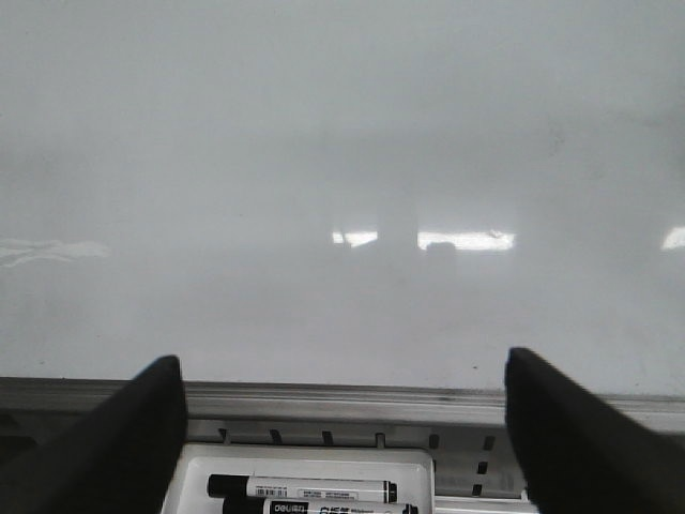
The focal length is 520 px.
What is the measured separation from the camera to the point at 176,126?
275 mm

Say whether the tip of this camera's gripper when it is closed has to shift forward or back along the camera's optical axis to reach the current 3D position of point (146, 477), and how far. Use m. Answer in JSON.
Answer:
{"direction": "back", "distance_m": 0.028}

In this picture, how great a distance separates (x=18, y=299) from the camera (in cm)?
29.4

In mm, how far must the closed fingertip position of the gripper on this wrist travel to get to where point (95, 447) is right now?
55

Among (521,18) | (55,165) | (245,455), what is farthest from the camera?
(245,455)

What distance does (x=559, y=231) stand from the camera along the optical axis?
0.26 meters

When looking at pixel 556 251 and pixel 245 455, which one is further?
pixel 245 455

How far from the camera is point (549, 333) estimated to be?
0.27m

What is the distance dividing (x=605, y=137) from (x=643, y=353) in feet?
0.35

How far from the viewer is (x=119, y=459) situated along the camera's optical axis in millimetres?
80

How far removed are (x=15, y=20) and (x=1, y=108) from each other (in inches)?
1.83

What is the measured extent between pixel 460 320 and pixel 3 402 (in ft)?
0.85

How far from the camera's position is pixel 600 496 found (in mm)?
74

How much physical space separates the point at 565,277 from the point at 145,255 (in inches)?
8.60

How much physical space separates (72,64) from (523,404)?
279 mm

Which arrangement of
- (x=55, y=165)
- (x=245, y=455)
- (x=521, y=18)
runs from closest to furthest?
1. (x=521, y=18)
2. (x=55, y=165)
3. (x=245, y=455)

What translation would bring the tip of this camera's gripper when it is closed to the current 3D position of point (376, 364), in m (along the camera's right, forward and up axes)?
(0.015, 0.159, -0.031)

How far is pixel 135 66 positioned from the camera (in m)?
0.27

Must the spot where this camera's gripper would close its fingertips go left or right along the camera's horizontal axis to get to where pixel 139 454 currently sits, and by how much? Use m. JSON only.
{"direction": "left", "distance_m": 0.035}

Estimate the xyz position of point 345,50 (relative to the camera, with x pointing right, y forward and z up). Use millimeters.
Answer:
(-1, 262, 97)

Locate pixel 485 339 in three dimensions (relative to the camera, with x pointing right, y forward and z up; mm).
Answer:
(71, 269, -48)

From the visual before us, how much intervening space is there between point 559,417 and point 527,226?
0.610ft

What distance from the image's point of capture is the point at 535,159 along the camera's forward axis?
0.26 m

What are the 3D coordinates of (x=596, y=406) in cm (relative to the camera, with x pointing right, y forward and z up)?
(4.1, 8.8, -2.7)

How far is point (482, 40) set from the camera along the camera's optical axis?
254mm

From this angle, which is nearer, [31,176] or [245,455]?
[31,176]
